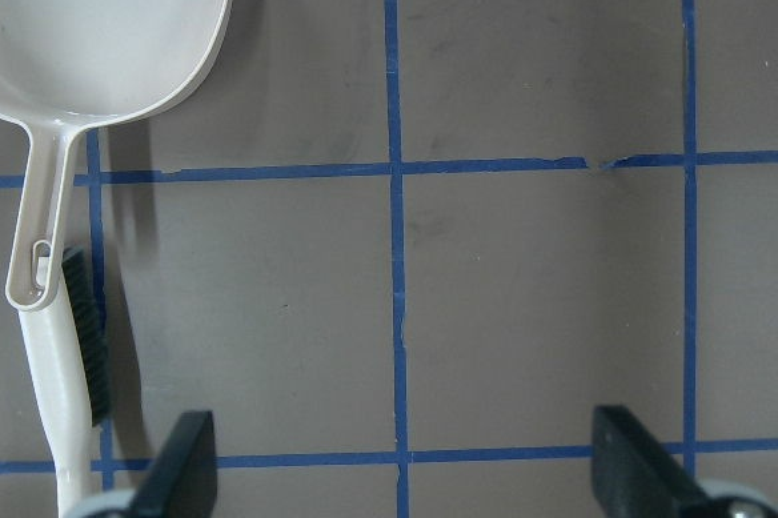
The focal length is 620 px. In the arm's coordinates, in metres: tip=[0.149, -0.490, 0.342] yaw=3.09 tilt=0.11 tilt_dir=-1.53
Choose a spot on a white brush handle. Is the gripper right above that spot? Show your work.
White brush handle: pixel (48, 328)
Spot straight below the gripper: (376, 275)
Error right in the picture ≈ -0.242 m
Error up in the picture ≈ -0.029 m
Picture right, in the arm's axes = (cos(yaw), sin(yaw)) = (cos(3.09), sin(3.09)) = (-0.999, 0.052)
Picture up, in the arm's axes = (-sin(yaw), cos(yaw)) = (-0.052, -0.999)
Move = error right · picture right + error up · picture up = -0.242 · (-0.999, 0.052) + (-0.029) · (-0.052, -0.999) = (0.243, 0.016) m
New position = tip + move = (0.149, -0.490) + (0.243, 0.016) = (0.392, -0.474) m
Length of the move = √(0.243² + 0.016²) = 0.244 m
Lined up (within 0.02 m)? 0.244 ≥ 0.02, so no
